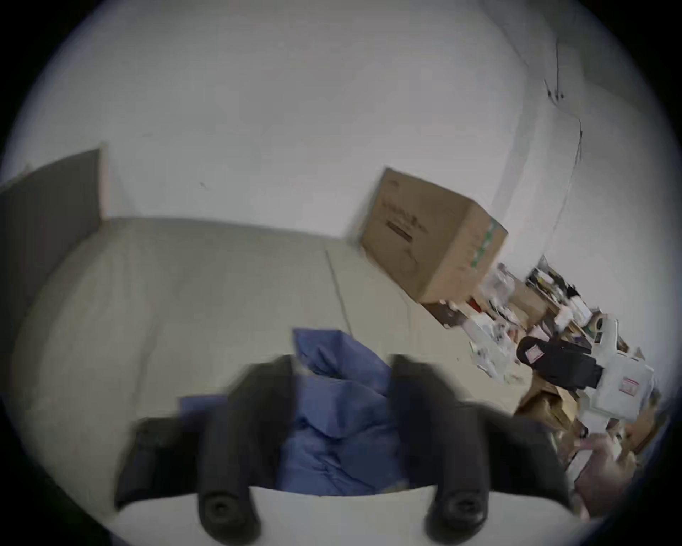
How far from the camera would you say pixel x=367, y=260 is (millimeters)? 1072 mm from the camera.
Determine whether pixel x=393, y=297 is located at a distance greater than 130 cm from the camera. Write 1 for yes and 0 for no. 0
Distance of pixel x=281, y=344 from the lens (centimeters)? 44.0 cm from the camera.
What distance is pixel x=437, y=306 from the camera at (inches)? Roughly 35.3 in.
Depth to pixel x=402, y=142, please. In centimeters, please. The camera is 100.5 cm from pixel x=402, y=142.
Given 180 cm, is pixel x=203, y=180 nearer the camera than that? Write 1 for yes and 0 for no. 1
